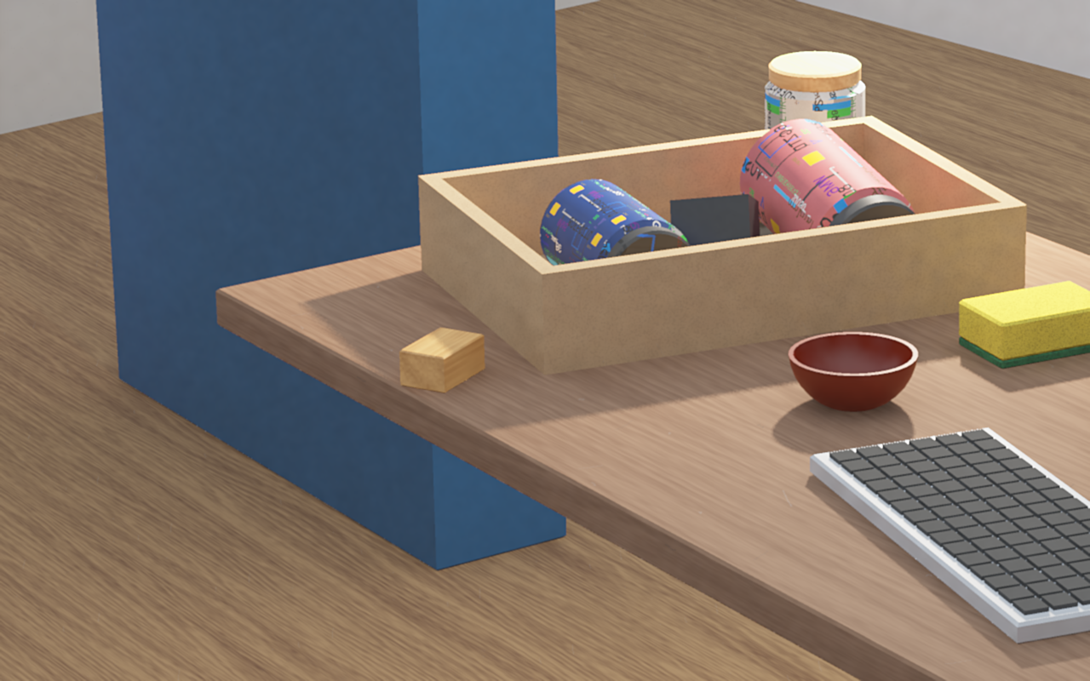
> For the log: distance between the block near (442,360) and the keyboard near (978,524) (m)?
0.45 m
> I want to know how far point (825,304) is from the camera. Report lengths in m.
2.79 m
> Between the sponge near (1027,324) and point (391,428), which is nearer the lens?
the sponge near (1027,324)
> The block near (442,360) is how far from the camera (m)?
2.68 m
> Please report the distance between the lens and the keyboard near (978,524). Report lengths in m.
2.40 m
